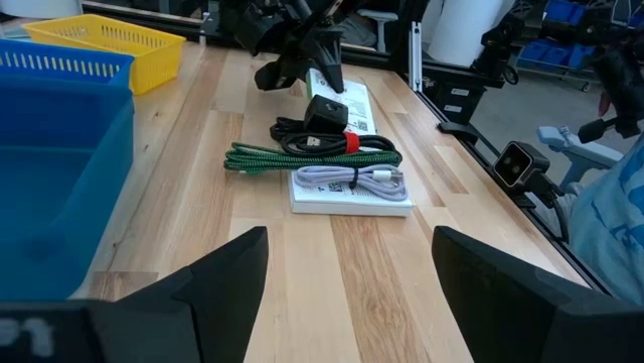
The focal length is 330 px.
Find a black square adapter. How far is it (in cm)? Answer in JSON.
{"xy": [327, 112], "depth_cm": 38.0}
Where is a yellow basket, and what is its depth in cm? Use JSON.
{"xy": [88, 31], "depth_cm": 48.5}
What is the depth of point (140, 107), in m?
0.421
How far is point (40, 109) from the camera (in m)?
0.298
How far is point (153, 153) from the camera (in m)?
0.349
